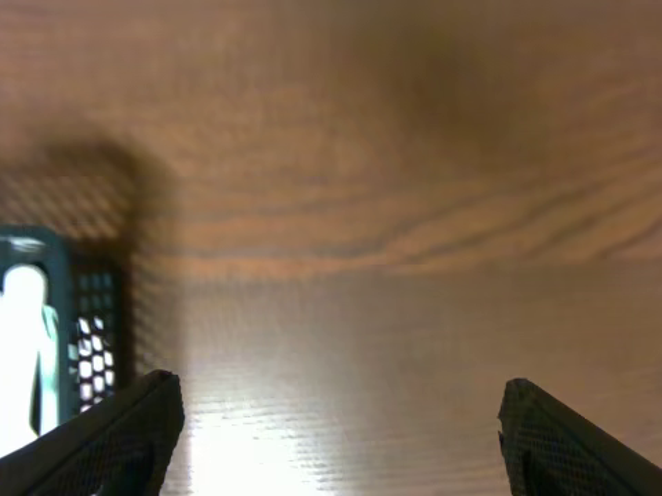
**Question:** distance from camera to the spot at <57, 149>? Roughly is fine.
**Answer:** 31 centimeters

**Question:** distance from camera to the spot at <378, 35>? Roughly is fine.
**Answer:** 30 centimeters

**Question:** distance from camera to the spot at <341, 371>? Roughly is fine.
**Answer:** 30 centimeters

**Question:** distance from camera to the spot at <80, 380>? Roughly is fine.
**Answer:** 24 centimeters

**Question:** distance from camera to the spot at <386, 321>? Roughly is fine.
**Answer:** 30 centimeters

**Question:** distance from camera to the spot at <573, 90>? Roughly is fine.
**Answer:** 30 centimeters

